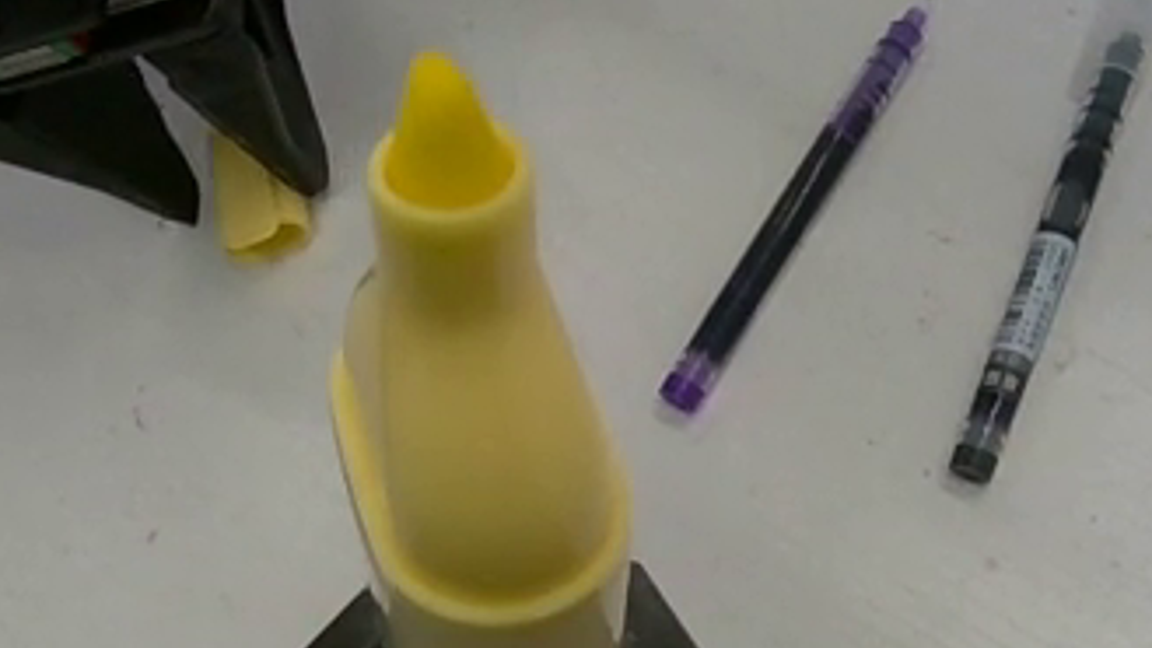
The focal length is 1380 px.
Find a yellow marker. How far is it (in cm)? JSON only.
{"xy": [481, 467], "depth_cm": 7.3}
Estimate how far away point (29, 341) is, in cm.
37.1
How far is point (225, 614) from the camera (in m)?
0.327
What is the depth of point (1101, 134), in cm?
31.0
